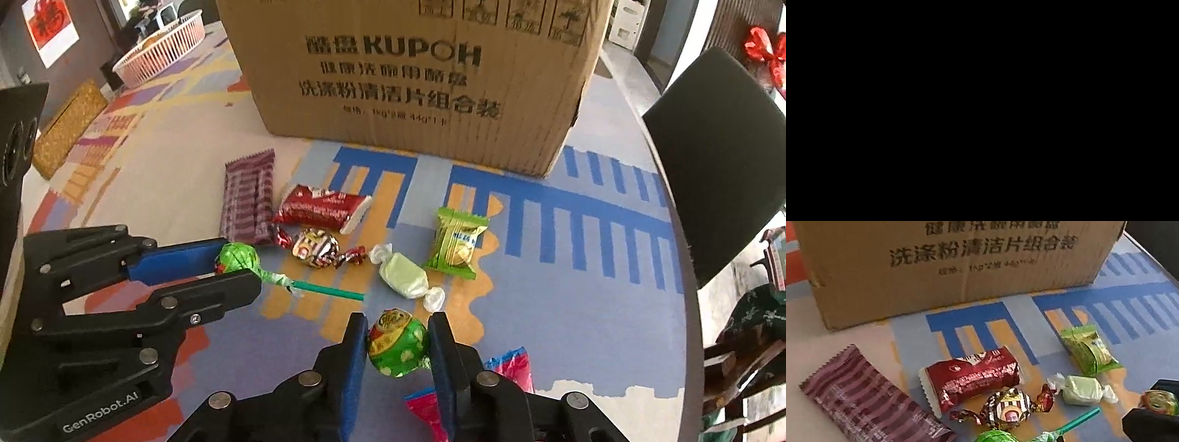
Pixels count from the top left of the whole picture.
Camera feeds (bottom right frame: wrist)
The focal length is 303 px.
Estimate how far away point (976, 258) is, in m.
0.190
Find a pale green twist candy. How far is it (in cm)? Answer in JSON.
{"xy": [1082, 389], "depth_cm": 18.6}
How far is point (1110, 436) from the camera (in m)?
0.182
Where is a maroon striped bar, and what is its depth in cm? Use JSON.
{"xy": [875, 418], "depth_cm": 15.6}
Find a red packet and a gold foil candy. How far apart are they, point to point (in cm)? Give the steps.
Red packet: pixel (974, 376), depth ≈ 17.0 cm
Gold foil candy: pixel (1008, 411), depth ≈ 16.2 cm
Gap across the image ≈ 2.7 cm
Depth gap = 17.0 − 16.2 = 0.8 cm
Straight-line distance = √(gap across the image² + depth gap²) = √(2.7² + 0.8²) = 2.8 cm
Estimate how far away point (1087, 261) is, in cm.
23.1
